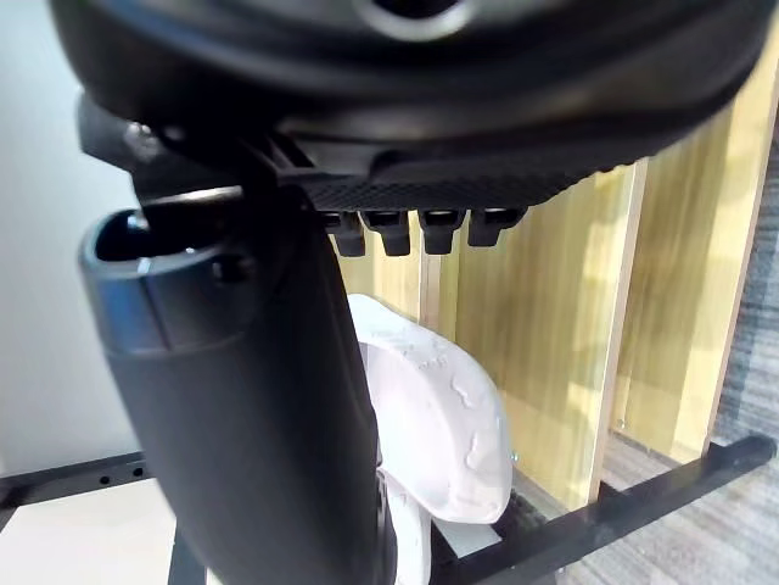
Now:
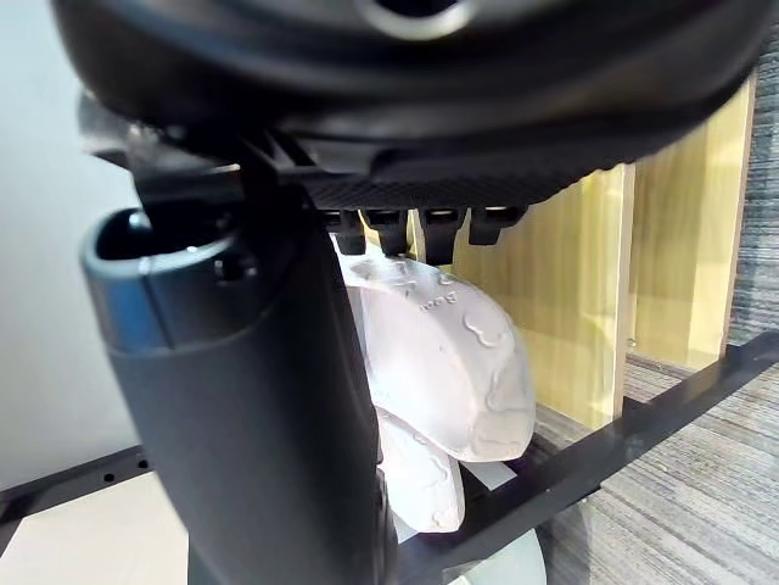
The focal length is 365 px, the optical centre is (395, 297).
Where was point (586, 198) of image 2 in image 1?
[584, 294]
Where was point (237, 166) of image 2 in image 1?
on the gripper
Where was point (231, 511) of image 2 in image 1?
on the gripper
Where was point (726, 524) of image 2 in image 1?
out of view
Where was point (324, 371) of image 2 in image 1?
on the gripper
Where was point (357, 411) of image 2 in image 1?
on the gripper
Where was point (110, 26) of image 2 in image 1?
on the gripper
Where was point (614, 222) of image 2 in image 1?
[606, 321]
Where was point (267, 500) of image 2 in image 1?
on the gripper
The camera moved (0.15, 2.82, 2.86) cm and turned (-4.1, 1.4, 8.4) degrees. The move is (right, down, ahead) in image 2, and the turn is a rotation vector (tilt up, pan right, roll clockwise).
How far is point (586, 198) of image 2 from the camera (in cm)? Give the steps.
Same point in image 1: (584, 294)
Lens distortion: small
With the camera's turn undone = (584, 294) rotated by (4.1, -1.4, -8.4) degrees = (570, 241)
Disparity in y = 241 − 198 = 43 px
Pixels from centre = 241 − 297 = -56 px
Depth = (focal length × move down − pixels from centre × move ahead) / disparity = (365 × 2.82 − (-56) × 2.86) / 43 = (1029.3 − (-160.16)) / 43 = 1189.46 / 43 = 27.7 cm
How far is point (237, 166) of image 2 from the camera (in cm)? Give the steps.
Same point in image 1: it moves with the camera, so can't triangulate
Depth by eye ≈ 5.2 cm
